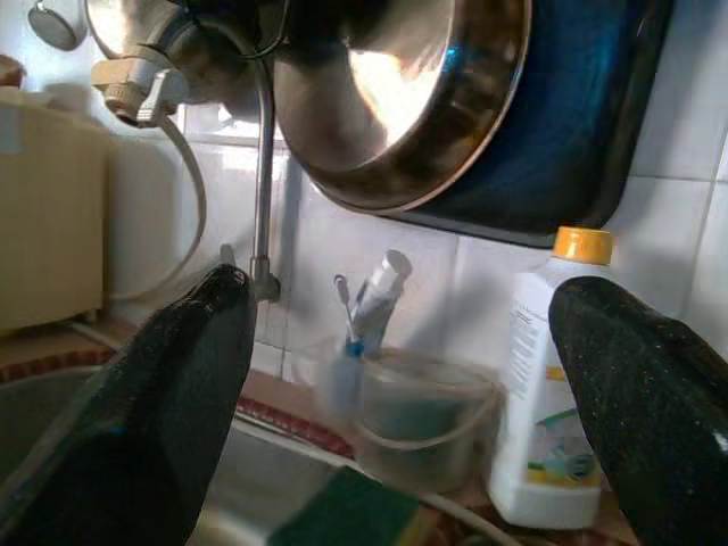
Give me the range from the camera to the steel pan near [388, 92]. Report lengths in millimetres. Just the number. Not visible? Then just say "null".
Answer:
372
